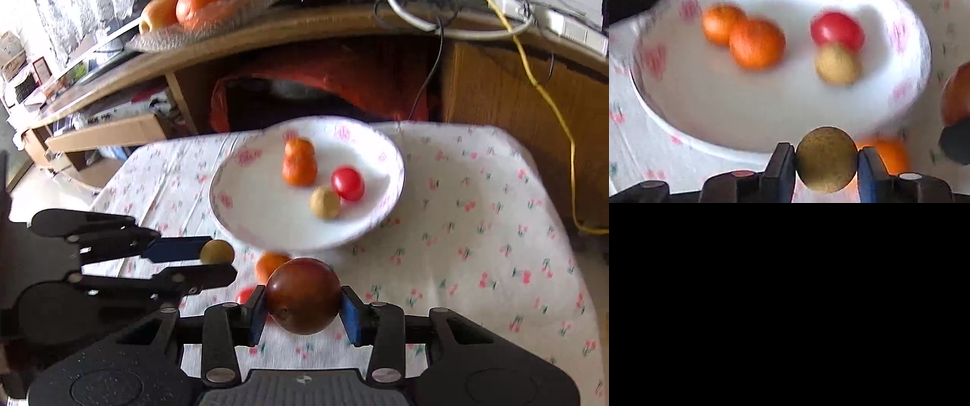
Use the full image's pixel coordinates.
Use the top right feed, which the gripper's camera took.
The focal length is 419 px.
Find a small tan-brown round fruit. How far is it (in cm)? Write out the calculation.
Position in the image: (826, 158)
Edges: (826, 127), (826, 193)
Size in the image = 193 - 127 = 66 px
Actual size: about 2.3 cm
Depth = focal length * actual size / size in the image = 419 * 2.3 / 66 = 14.6 cm
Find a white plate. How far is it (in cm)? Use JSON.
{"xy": [690, 101], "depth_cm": 22.9}
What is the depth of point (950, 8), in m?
0.33
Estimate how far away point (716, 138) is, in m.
0.21
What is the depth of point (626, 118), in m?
0.23
